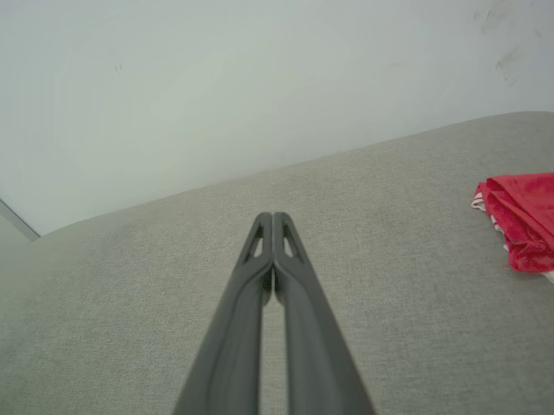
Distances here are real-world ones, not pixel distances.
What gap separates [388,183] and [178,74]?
0.50 metres

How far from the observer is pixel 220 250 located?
0.36 m

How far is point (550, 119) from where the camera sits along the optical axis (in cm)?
39.6

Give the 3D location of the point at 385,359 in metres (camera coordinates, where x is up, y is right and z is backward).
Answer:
(-0.112, 0.080, -0.208)

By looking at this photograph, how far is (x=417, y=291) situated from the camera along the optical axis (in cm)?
23.7

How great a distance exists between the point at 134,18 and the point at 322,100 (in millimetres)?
415

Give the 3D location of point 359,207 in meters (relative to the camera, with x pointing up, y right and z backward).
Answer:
(0.001, 0.098, -0.339)

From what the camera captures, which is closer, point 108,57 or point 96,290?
point 96,290

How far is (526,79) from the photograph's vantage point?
0.55 metres

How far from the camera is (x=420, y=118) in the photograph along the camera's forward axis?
2.010 feet

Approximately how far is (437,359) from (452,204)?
167 mm

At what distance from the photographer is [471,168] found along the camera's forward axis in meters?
0.34

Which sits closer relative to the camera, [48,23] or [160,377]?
[160,377]

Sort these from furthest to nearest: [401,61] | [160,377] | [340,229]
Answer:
[401,61]
[340,229]
[160,377]

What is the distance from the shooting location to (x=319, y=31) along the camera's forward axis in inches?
21.00

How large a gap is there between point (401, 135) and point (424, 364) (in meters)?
0.55

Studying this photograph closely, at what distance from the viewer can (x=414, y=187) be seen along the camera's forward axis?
1.117ft

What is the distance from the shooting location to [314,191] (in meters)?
0.40

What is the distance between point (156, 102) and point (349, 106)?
1.435 ft

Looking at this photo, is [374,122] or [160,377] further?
[374,122]

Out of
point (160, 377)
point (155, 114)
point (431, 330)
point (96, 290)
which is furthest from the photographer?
point (155, 114)

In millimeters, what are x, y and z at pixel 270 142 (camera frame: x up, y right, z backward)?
(156, -15, -674)

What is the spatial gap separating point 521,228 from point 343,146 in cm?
46.6
